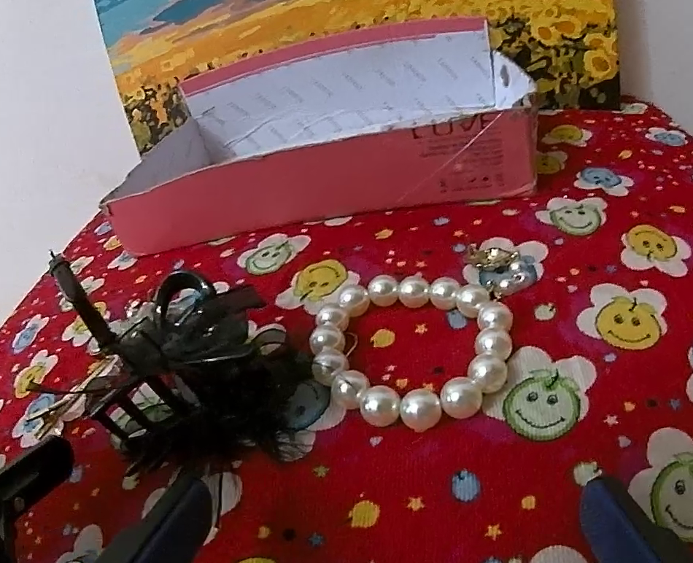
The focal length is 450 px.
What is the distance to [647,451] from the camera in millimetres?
104

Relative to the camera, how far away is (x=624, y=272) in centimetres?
16.7

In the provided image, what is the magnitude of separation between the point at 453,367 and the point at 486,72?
0.28m

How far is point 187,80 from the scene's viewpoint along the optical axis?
1.201 ft

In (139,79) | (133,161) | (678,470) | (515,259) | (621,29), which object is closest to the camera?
(678,470)

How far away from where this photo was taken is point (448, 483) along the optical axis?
0.384ft

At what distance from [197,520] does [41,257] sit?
0.80 m

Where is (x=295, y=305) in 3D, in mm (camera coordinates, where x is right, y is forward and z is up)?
(-23, 206, -11)

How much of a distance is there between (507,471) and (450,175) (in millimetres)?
160

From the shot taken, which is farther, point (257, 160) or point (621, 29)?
point (621, 29)

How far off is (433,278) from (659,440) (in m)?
0.12

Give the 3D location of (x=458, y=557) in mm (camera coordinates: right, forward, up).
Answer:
(28, 98, -72)

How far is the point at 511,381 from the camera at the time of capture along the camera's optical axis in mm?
142

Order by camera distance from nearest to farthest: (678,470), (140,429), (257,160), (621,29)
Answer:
(678,470)
(140,429)
(257,160)
(621,29)

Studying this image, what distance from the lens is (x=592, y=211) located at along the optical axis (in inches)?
7.95

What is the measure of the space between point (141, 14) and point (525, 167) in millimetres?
408

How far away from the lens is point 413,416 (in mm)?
133

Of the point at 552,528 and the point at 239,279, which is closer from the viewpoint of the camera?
the point at 552,528

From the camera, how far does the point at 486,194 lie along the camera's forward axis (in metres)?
0.23

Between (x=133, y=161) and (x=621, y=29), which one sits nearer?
(x=621, y=29)

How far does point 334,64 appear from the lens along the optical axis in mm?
348

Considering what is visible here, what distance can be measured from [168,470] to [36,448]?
57 mm

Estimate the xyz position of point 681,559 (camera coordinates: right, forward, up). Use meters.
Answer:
(0.062, 0.053, -0.050)
